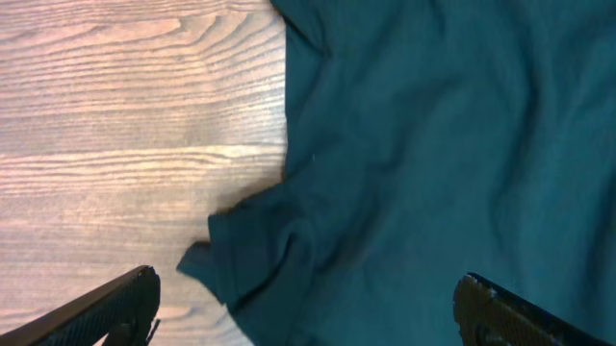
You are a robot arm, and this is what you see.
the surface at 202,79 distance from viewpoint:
30 cm
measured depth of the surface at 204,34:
29 cm
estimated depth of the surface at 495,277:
29 cm
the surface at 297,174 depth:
30 cm
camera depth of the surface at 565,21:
27 cm
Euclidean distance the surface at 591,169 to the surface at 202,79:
37 cm
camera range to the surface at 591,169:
28 cm
